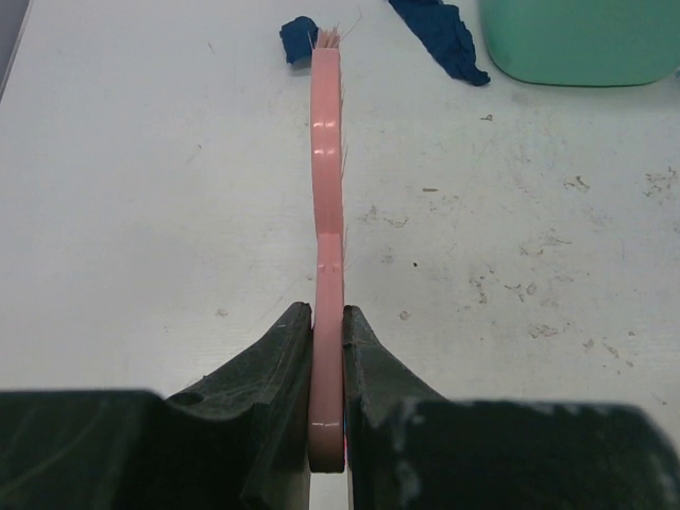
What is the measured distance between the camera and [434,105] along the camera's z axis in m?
0.415

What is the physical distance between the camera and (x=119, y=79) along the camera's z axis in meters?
0.437

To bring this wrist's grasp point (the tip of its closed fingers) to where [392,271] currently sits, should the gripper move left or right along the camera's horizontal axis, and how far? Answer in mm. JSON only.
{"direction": "right", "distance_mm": 45}

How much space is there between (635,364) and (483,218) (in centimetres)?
15.2

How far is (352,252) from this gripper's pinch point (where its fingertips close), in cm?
21.5

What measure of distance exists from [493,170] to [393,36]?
0.561 feet

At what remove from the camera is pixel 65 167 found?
401mm

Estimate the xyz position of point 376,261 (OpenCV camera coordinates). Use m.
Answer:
(0.029, 0.006, 0.360)

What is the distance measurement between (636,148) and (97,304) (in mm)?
464

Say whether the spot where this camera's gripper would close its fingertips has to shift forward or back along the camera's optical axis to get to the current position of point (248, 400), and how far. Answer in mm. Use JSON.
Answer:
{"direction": "back", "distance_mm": 75}

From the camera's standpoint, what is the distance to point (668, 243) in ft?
1.175

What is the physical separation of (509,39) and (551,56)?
38mm

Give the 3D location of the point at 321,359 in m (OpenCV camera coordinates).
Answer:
(-0.005, 0.026, 0.116)

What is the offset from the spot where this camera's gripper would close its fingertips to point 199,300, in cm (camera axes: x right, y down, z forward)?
(-10.4, 1.6, 20.2)

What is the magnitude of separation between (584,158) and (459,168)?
108 mm

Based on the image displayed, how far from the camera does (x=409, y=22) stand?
451 mm

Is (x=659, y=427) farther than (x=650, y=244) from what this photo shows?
No

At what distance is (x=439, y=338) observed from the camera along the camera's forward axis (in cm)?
33.5

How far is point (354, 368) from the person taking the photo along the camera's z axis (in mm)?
92

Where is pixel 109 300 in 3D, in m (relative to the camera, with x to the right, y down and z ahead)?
(-0.177, 0.035, 0.354)

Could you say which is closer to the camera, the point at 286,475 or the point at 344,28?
the point at 286,475

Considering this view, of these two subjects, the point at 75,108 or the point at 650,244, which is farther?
the point at 75,108

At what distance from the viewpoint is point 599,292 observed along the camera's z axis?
0.345 meters

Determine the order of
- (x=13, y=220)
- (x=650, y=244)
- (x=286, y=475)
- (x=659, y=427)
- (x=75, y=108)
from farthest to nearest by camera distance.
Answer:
1. (x=75, y=108)
2. (x=13, y=220)
3. (x=650, y=244)
4. (x=659, y=427)
5. (x=286, y=475)

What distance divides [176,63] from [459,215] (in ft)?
0.994

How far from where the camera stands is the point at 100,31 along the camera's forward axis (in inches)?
18.13

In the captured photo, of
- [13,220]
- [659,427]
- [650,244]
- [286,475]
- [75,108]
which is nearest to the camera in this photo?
[286,475]
